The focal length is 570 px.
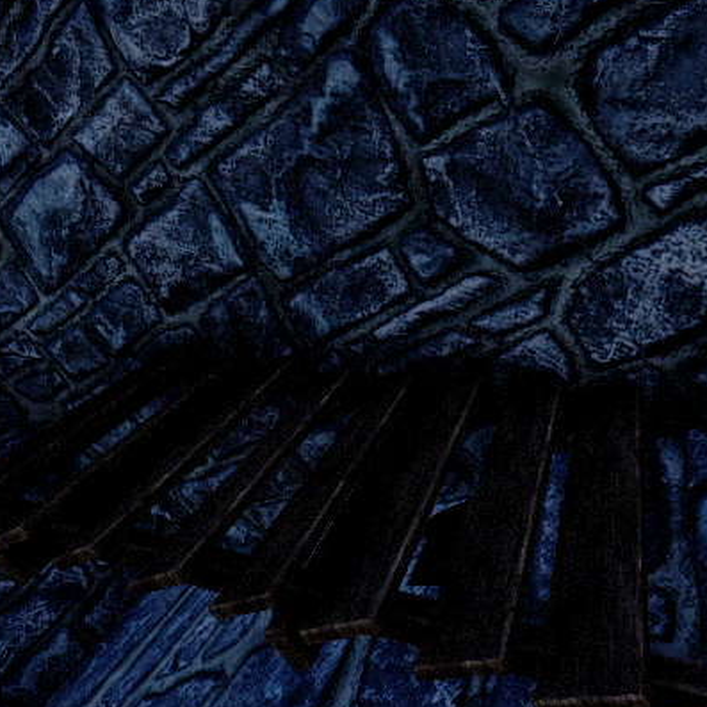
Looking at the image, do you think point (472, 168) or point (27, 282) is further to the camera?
point (27, 282)

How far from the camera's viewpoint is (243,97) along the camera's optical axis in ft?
10.0

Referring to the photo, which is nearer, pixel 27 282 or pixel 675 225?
pixel 675 225

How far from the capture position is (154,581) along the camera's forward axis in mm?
2225

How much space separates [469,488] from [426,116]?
217 centimetres

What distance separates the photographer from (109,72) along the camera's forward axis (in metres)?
3.33

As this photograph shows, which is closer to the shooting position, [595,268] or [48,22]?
[595,268]

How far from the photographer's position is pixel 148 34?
3123 mm

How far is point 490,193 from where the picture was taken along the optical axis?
8.96 feet

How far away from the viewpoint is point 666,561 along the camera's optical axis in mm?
2124

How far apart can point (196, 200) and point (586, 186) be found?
222 cm

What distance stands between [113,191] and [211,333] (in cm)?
106

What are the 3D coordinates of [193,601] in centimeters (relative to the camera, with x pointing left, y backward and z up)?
(121, -459, -191)

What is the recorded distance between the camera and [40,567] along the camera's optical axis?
2754 millimetres

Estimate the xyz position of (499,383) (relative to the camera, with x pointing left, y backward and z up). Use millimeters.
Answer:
(-849, -3194, -169)

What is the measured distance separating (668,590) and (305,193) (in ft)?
8.31

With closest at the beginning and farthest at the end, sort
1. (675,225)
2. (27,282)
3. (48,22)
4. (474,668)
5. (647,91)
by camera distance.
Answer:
(474,668), (647,91), (675,225), (48,22), (27,282)

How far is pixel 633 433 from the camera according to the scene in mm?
2496

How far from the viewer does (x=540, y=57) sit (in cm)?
238

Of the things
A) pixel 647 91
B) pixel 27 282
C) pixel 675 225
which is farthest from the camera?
pixel 27 282

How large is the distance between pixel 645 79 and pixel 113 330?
3.73 metres

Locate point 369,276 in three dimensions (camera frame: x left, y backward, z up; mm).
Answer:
(-108, -3232, 439)

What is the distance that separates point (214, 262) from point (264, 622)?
226cm
